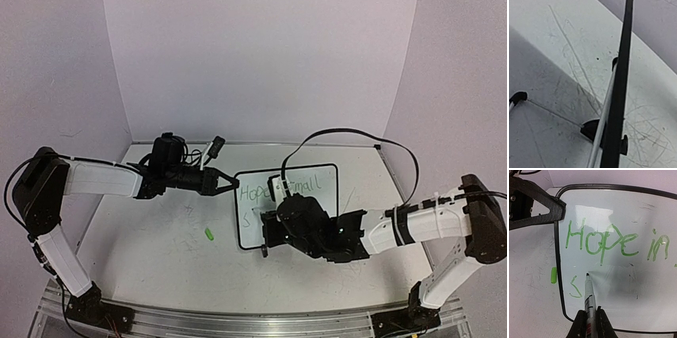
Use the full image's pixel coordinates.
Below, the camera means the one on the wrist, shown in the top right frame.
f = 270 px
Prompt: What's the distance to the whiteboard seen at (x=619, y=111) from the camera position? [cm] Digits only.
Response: 10.8

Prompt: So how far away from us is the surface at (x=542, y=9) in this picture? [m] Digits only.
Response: 0.497

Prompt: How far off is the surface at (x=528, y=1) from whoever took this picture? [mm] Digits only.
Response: 487

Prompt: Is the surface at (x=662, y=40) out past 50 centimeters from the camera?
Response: Yes

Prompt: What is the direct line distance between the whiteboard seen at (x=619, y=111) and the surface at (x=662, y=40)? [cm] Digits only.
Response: 61.3

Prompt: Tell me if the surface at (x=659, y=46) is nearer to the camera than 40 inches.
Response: Yes

